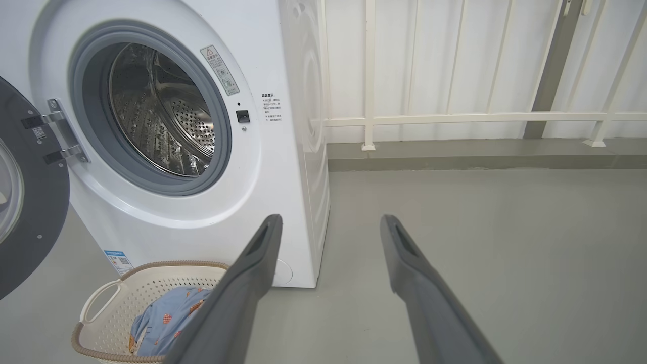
> Next, the distance between the spot at (x=119, y=333) and the spot at (x=52, y=232). Give it in millimetres.
249 mm
> Next, the distance between the spot at (x=554, y=120) and the spot at (x=383, y=65). Give it in millimetres.
832 mm
> Next, the distance between the spot at (x=444, y=166) and the spot at (x=295, y=18). Give it in millimetres.
993 mm
> How far does the spot at (x=119, y=333) lie from the point of view of this shot, in millimetres?
511 mm
> What depth would a depth sensor at the camera report for the spot at (x=554, y=120), in millimetres?
1121 mm
> So how far away from us is the spot at (x=586, y=81) in this picture, in millimetres?
1016 mm
> Need depth of the spot at (x=295, y=18) from the camera. Give it in millimetres.
428 mm
> Please report the distance between the lens and the spot at (x=444, y=166). Give it in millimetres.
1174 mm
